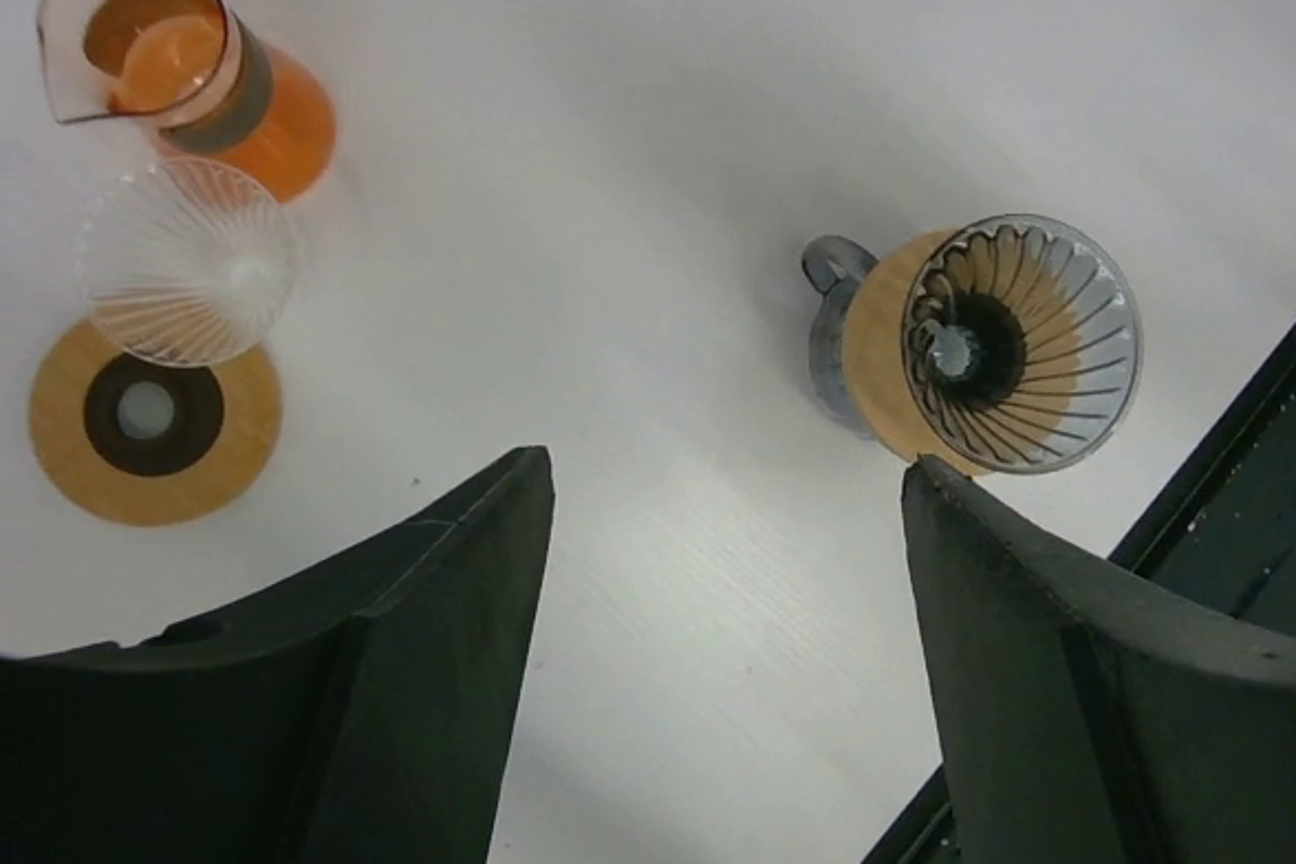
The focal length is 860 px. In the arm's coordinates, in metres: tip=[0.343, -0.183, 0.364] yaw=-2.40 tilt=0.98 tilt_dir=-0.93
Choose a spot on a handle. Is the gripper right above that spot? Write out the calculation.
Handle: at (834, 261)
Spot straight below the gripper: (642, 465)
Gap right in the image: about 0.108 m
Gap up in the image: about 0.117 m
Image right, in the arm's axes = (cos(yaw), sin(yaw)) = (cos(-2.40), sin(-2.40)) = (-0.737, -0.675)
Image up, in the arm's axes = (-sin(yaw), cos(yaw)) = (0.675, -0.737)
Move = gap right * image right + gap up * image up = 0.108 * (-0.737, -0.675) + 0.117 * (0.675, -0.737) = (-0.001, -0.159) m
Target = tip + move = (0.343, -0.183) + (-0.001, -0.159) = (0.342, -0.342) m
Length of the move = sqrt((-0.001)^2 + (-0.159)^2) = 0.159 m
Lined up (within 0.02 m)? 0.159 >= 0.02, so no
